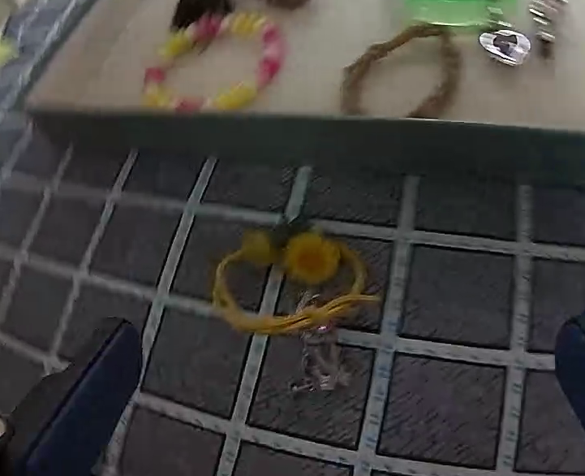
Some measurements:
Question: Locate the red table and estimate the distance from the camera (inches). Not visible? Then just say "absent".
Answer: absent

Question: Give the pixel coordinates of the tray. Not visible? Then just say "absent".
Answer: 361,135

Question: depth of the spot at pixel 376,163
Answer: 7.1 inches

